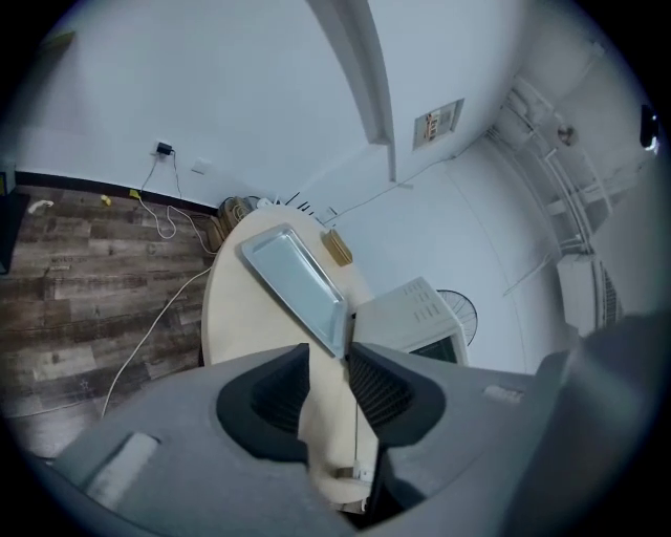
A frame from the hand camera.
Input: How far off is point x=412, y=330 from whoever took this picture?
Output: Approximately 30.9 cm.
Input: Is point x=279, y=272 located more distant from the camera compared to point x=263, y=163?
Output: Nope.
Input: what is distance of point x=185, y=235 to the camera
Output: Looks like 81.1 cm.
